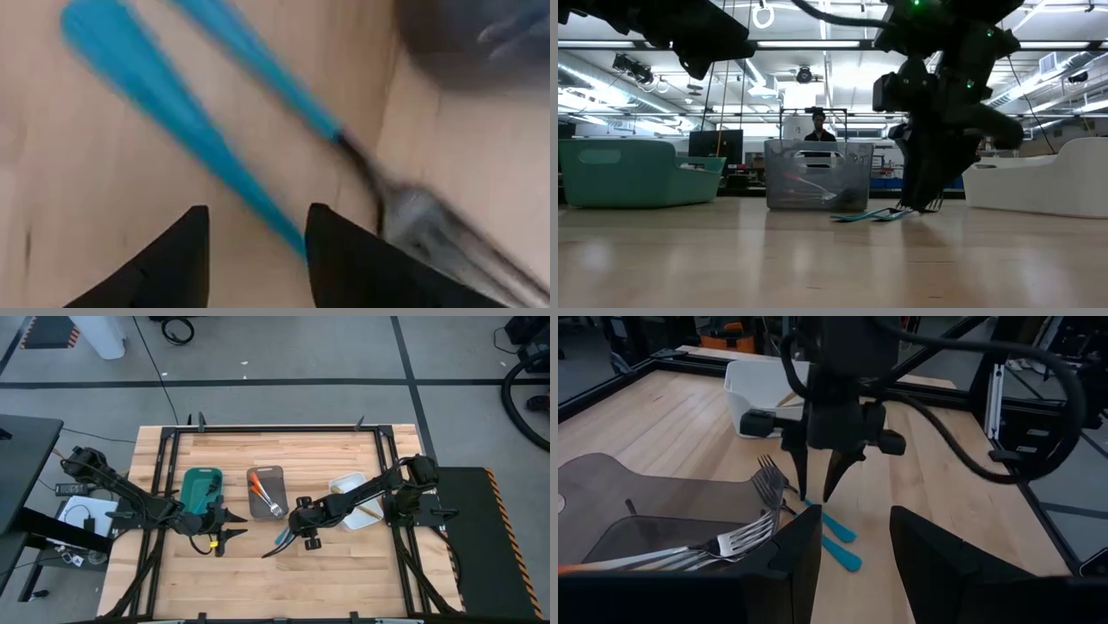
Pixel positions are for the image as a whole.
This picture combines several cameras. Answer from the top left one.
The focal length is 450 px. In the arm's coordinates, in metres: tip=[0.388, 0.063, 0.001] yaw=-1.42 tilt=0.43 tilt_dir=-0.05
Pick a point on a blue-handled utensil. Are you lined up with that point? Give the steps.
Blue-handled utensil: at (145, 75)
Going straight down, the gripper lands at: (258, 216)
Offset right in the picture ≈ -0.030 m
Offset up in the picture ≈ 0.037 m
Picture right, in the arm's axes = (cos(yaw), sin(yaw)) = (cos(-1.42), sin(-1.42)) = (0.150, -0.989)
Picture up, in the arm's axes = (-sin(yaw), cos(yaw)) = (0.989, 0.150)
Move = offset right × picture right + offset up × picture up = -0.030 × (0.150, -0.989) + 0.037 × (0.989, 0.150) = (0.032, 0.035) m
Target = tip + move = (0.388, 0.063) + (0.032, 0.035) = (0.420, 0.098) m
Length of the move = √(0.032² + 0.035²) = 0.047 m
Lined up (within 0.02 m)? 0.047 ≥ 0.02, so no
